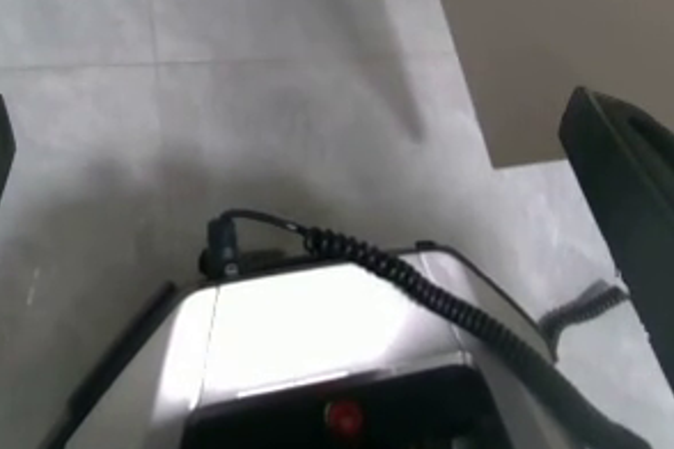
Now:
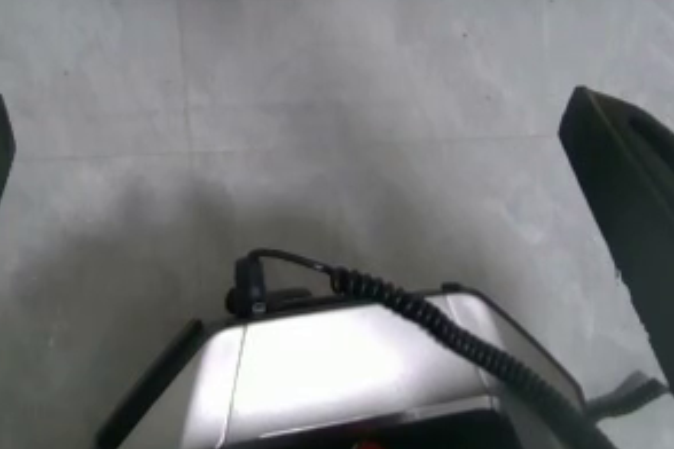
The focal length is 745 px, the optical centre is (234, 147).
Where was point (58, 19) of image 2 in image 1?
out of view
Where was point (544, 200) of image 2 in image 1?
hidden
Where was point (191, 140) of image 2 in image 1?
[156, 51]
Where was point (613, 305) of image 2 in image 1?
[579, 219]
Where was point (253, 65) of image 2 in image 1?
out of view
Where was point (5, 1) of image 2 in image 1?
out of view
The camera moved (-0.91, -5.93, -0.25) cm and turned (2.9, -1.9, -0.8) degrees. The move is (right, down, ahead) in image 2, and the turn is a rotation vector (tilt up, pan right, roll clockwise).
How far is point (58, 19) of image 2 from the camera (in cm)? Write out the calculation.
Same point in image 1: out of view, so can't triangulate
Depth ≈ 84.1 cm
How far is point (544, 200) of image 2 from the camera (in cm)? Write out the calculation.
Same point in image 1: hidden, so can't triangulate
Depth ≈ 95.4 cm
